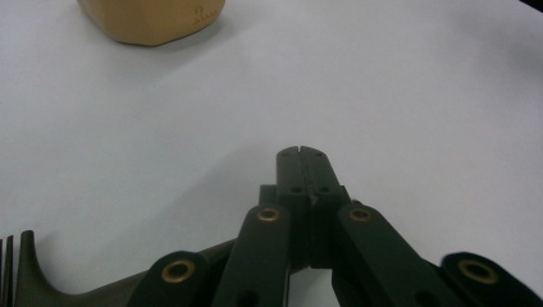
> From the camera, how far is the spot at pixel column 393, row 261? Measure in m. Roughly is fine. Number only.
0.05
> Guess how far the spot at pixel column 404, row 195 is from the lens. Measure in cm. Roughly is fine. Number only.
14
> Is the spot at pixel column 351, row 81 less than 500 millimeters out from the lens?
Yes
